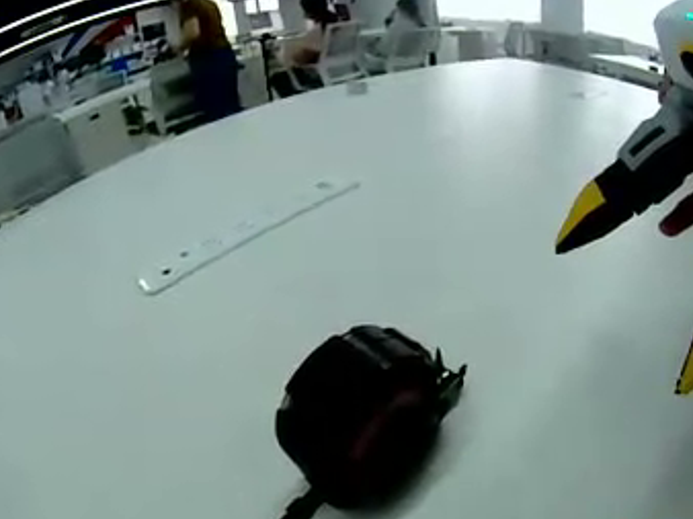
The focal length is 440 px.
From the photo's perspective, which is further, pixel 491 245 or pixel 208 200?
pixel 208 200

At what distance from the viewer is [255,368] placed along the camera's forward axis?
31.0cm

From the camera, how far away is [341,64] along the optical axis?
126.03 inches

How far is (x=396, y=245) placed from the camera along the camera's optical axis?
433mm

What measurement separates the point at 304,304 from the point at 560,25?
17.795 feet

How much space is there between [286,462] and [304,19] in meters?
3.943

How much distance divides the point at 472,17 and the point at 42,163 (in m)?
5.592

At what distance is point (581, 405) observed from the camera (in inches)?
9.75

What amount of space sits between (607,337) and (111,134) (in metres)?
3.193

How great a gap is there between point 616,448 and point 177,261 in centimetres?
44.3

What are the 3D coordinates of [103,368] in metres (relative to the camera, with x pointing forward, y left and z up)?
(0.329, 0.212, -0.086)

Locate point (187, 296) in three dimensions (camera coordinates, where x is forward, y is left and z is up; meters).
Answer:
(0.398, 0.152, -0.032)

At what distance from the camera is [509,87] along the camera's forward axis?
44.24 inches

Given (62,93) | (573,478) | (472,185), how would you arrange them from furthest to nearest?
(62,93), (472,185), (573,478)

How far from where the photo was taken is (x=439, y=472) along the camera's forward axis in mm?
224

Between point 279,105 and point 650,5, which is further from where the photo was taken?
point 650,5

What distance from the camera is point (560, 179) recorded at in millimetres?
551

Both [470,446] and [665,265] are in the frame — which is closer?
[470,446]

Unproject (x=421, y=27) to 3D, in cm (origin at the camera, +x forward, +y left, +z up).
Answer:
(355.8, -64.1, 214.4)

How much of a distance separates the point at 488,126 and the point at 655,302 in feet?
1.786

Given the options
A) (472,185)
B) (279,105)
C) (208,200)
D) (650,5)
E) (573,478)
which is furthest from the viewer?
(650,5)

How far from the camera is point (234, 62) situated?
2.778 m

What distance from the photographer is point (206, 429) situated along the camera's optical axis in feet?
0.876
